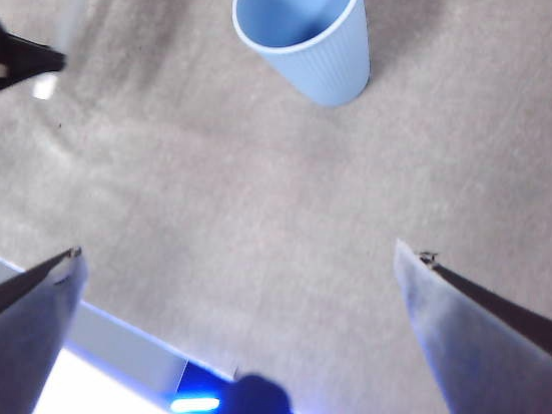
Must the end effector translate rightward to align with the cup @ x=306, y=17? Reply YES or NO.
YES

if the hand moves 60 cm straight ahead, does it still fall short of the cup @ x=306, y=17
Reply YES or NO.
NO

